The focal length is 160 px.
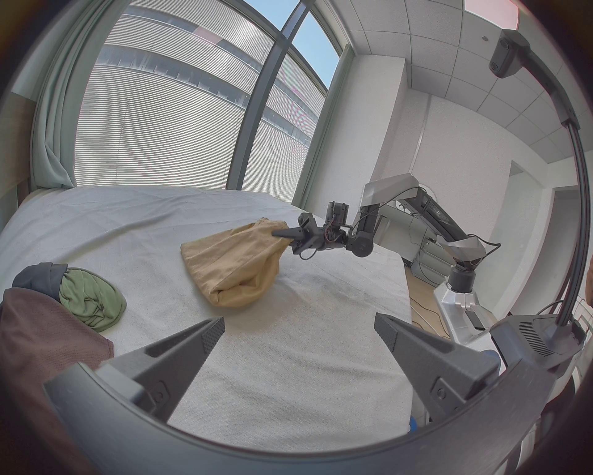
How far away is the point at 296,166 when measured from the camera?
6.544 ft

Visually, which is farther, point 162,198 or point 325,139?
point 325,139

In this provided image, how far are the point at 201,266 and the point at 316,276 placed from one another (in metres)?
0.321

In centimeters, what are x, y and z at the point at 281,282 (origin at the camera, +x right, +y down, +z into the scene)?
(-3.9, 11.3, 40.2)

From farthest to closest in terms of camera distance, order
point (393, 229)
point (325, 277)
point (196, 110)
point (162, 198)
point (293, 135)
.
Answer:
point (393, 229) > point (293, 135) > point (196, 110) > point (162, 198) > point (325, 277)

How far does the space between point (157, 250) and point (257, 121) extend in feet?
4.642

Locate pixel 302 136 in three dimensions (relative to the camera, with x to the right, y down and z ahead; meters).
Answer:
(0.080, -1.277, 1.807)

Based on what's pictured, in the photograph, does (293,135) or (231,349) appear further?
(293,135)

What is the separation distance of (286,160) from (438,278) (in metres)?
2.660

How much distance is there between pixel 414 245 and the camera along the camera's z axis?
2.277 meters

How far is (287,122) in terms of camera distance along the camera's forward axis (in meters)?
1.526

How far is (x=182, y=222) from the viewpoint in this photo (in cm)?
50.0

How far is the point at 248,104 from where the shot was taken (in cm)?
118.5

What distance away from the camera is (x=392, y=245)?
2.457 meters

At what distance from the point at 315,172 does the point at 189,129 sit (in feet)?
5.265

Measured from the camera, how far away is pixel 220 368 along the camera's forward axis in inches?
6.71

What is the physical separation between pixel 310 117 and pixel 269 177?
3.233 ft

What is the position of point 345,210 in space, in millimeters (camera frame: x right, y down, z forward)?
(127, -73, 404)

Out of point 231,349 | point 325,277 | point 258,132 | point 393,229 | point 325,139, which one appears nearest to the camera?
point 231,349

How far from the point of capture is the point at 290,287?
1.293ft

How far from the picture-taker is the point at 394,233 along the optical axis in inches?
94.83

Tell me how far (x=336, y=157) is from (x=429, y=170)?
1.573 m

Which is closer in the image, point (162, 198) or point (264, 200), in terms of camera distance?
point (162, 198)
